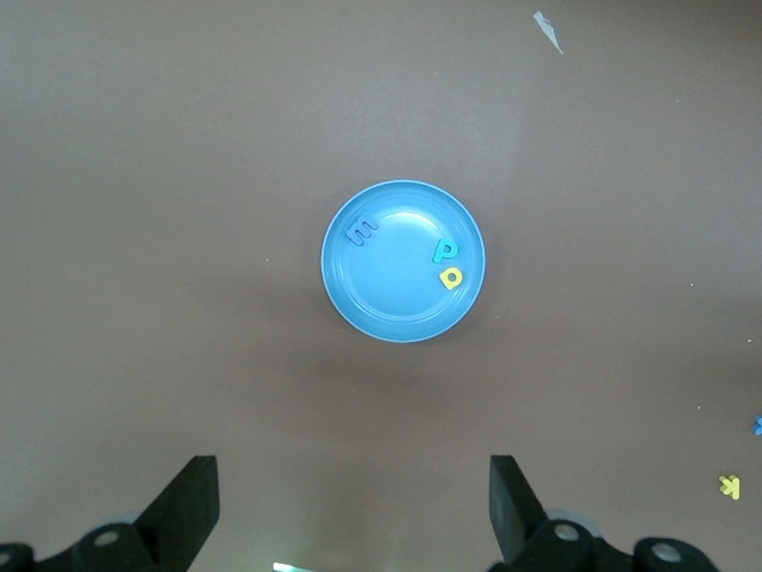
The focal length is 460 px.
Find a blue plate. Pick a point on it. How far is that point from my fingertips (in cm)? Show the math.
Where the fingertips would meet: pixel (355, 465), depth: about 16.4 cm
Blue plate: pixel (403, 262), depth: about 57.6 cm
Forward = object depth - fingertip depth = 57.6 - 16.4 = 41.2 cm
Right of the fingertips: about 3.3 cm
Down from the fingertips: about -9.8 cm
Straight-line distance = sqrt(forward^2 + right^2 + down^2) = sqrt(41.2^2 + 3.3^2 + (-9.8)^2) = 42.5 cm
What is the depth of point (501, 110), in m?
0.546
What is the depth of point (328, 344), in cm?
60.4
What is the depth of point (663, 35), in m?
0.527
